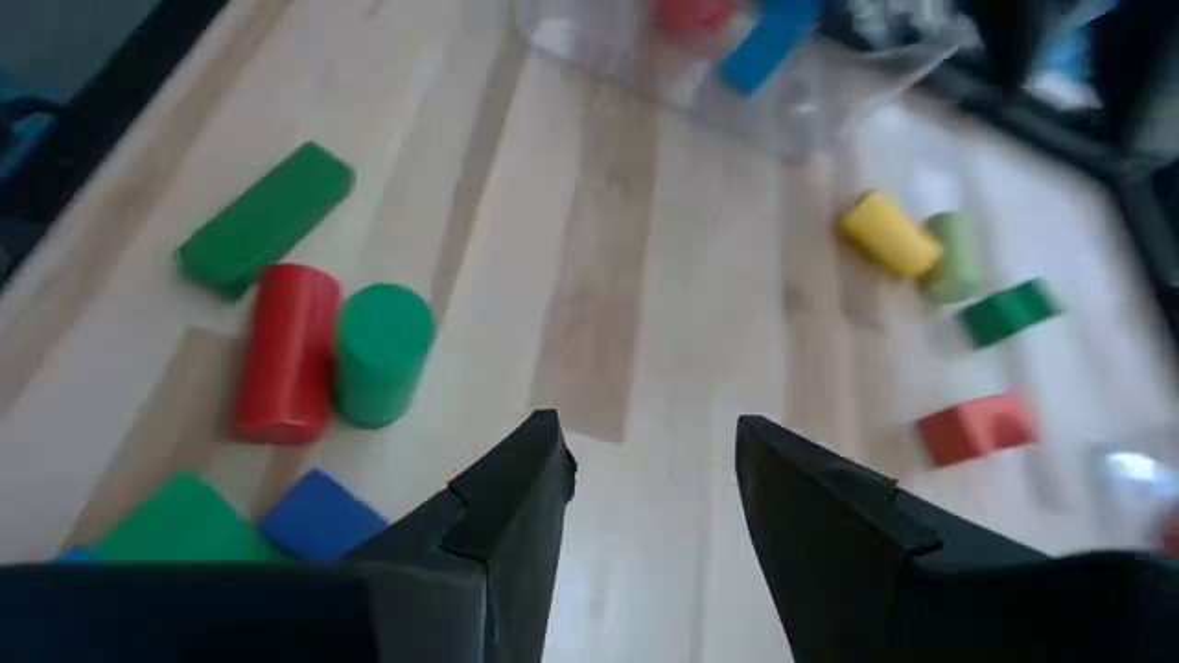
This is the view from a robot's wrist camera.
[request] Taking the camera as the origin, where is the green bar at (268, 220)? Express it as x, y, z in m along x right, y up, z forward.
[reply] (-0.130, 0.044, 0.233)
